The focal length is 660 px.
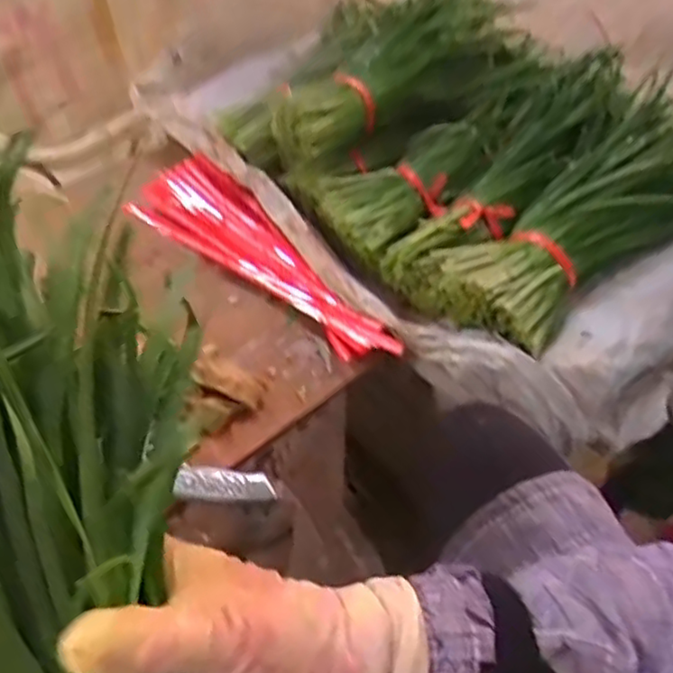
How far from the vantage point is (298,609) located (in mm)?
275

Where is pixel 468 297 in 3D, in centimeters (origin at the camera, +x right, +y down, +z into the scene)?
(12.4, -3.7, 62.4)

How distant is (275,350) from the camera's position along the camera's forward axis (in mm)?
642

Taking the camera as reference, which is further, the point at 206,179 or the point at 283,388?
the point at 206,179

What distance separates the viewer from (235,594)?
27.1 cm

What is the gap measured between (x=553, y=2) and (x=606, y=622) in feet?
3.596

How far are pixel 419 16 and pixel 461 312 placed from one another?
1.372ft

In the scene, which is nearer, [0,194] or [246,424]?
[0,194]

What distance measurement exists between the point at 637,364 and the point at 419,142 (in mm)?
333

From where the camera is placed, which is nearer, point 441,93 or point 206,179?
point 206,179

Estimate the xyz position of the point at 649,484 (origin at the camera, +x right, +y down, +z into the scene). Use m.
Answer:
(0.431, 0.204, 0.912)

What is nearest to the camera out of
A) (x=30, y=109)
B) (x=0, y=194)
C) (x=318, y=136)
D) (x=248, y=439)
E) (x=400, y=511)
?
(x=0, y=194)

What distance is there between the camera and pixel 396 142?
0.893m

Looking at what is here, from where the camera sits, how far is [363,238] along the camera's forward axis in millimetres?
687

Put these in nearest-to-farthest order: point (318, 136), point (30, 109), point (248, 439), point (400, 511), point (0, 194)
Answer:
point (0, 194) → point (248, 439) → point (318, 136) → point (400, 511) → point (30, 109)

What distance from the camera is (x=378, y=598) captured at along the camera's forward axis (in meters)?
0.292

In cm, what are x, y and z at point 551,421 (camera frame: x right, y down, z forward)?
(19.3, 7.6, 59.5)

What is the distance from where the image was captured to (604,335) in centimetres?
61.3

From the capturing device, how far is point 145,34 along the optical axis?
1.250m

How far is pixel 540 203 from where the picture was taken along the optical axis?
2.276 ft

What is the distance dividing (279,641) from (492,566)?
24.2cm

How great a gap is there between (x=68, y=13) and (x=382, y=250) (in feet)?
2.820

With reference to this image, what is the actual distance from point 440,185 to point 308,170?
0.141m
